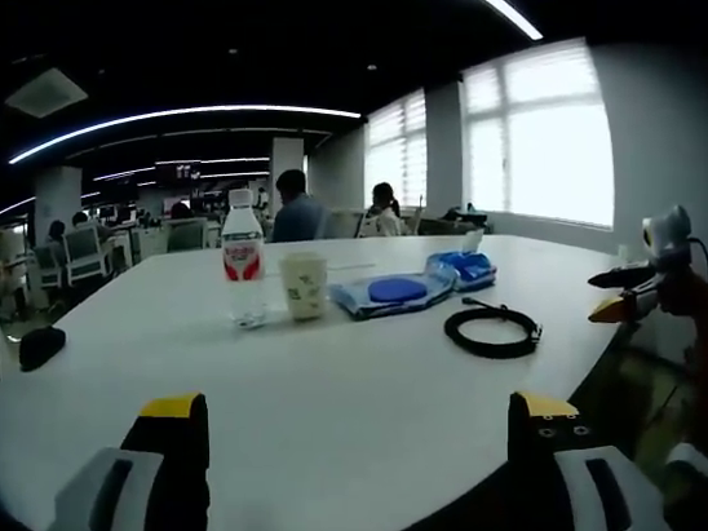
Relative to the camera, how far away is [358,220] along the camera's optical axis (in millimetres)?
1876

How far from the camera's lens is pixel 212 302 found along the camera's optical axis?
43.7 cm

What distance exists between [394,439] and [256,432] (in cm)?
10.0

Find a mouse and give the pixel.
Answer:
[41,346]

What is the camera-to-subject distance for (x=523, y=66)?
178.6 cm

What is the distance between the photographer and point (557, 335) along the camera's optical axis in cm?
28.5

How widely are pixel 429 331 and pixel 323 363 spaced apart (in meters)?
0.146

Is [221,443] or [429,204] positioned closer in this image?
[221,443]

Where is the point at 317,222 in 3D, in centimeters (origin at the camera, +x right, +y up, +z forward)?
(-22.9, 26.4, 167.8)

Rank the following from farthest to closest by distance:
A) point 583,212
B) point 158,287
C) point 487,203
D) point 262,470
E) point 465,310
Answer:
point 487,203 > point 583,212 > point 158,287 > point 465,310 > point 262,470

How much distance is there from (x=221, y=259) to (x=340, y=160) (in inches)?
216.62

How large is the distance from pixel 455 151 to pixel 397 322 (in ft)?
10.291

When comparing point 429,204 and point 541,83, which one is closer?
point 541,83

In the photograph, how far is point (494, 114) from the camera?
2.306m

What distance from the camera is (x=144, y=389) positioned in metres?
0.187

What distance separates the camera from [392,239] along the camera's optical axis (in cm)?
131.9

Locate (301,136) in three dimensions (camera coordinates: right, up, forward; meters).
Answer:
(-1.223, 2.967, 5.733)

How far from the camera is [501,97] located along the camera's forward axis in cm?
215.4
